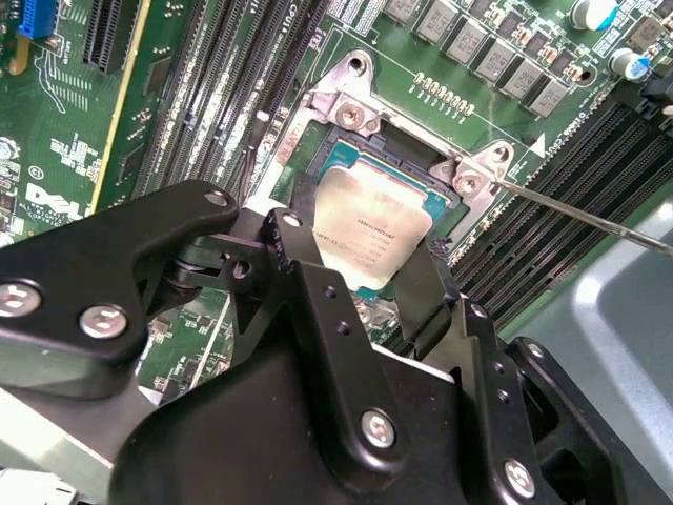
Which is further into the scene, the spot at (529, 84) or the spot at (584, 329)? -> The spot at (584, 329).
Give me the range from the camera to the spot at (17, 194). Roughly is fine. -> 15 centimeters.
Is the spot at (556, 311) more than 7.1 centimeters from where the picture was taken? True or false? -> True.
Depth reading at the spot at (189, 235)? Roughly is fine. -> 9 centimeters.
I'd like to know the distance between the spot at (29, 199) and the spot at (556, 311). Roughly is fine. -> 21 centimeters.
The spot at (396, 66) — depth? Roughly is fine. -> 12 centimeters.
